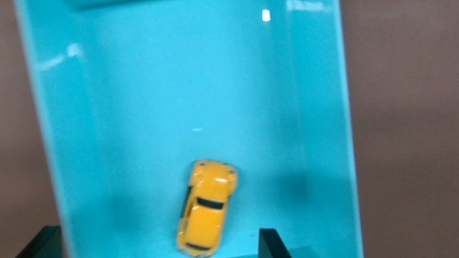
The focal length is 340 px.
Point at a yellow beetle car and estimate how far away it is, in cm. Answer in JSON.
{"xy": [213, 183], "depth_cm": 34.7}
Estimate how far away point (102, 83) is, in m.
0.36
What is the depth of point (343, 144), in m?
0.27
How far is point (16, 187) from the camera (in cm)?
37.5
